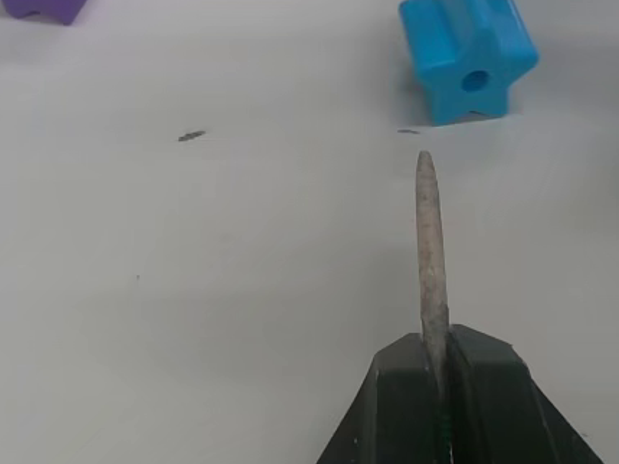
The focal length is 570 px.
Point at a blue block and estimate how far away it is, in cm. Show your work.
Pixel: (467, 41)
Edges: (412, 63), (521, 22)
Span in the image = √((521 - 412)² + (63 - 22)²) = 116 px
Real span ≈ 3.1 cm
Distance from the camera = focal length × real span / span in the image = 570 × 3.1 / 116 = 15.2 cm
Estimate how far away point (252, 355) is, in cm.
13.4
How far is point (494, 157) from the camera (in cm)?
16.1
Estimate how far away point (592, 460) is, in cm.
6.7
